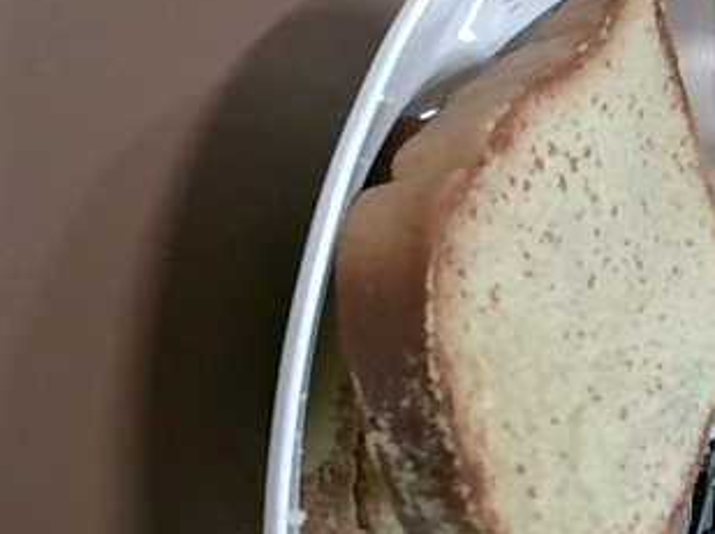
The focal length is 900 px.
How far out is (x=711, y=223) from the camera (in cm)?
23.3

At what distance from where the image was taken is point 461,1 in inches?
7.70

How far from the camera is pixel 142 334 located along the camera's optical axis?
0.151 m

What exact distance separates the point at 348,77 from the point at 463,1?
0.128ft

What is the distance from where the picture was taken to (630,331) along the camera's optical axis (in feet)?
0.632

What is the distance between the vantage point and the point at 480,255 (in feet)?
0.494

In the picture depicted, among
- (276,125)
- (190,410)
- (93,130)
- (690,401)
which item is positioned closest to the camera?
(93,130)

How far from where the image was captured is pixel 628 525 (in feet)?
0.604

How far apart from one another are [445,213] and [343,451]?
0.155ft

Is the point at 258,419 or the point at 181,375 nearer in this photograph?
the point at 181,375

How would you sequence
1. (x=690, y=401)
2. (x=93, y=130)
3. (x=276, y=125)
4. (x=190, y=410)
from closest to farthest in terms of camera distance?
(x=93, y=130), (x=190, y=410), (x=276, y=125), (x=690, y=401)

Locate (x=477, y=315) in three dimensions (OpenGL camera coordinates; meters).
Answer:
(0.020, -0.008, -0.149)

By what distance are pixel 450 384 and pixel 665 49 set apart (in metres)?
0.119

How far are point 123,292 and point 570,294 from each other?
0.276 ft

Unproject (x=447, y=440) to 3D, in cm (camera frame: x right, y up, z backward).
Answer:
(1.4, -2.7, -14.1)

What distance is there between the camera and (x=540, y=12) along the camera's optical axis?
21.9 centimetres

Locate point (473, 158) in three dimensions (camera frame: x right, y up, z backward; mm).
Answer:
(20, 19, -154)

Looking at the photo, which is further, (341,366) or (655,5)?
(655,5)

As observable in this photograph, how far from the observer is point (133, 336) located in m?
0.149

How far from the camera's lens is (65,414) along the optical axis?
135mm

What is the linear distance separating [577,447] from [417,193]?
60mm

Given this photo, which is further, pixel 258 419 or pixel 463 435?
pixel 258 419

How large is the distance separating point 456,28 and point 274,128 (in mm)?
47
